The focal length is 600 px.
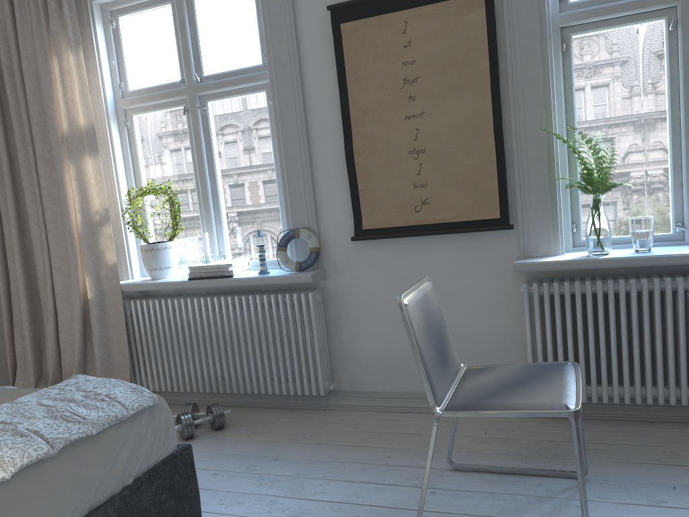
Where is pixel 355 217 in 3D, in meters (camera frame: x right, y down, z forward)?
(0.06, -0.26, 2.99)

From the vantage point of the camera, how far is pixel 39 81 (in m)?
3.30

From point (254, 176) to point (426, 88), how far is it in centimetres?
110

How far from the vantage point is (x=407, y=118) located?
2.80m

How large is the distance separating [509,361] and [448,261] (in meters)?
0.56

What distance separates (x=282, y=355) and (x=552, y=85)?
185 centimetres

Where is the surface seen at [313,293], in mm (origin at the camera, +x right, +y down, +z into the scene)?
(-155, 120, 3025)

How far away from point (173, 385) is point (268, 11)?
2.10 metres

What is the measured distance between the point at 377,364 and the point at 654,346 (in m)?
1.29

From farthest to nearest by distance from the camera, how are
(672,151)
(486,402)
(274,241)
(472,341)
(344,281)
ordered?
1. (274,241)
2. (344,281)
3. (472,341)
4. (672,151)
5. (486,402)

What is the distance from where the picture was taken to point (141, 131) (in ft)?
11.6

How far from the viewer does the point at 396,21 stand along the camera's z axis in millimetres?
2749

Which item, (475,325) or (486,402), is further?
(475,325)

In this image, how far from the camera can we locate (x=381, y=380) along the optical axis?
122 inches

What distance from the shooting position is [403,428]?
2824mm

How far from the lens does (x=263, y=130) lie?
3255 millimetres

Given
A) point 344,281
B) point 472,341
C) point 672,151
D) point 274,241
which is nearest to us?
point 672,151

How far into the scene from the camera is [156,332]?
3.40m

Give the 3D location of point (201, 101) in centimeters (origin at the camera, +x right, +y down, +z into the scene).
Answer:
(-80, -94, 333)

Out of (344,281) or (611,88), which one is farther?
(344,281)

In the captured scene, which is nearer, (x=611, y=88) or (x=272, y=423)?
(x=611, y=88)

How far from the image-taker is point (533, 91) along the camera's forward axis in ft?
8.58

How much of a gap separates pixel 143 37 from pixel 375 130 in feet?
5.14
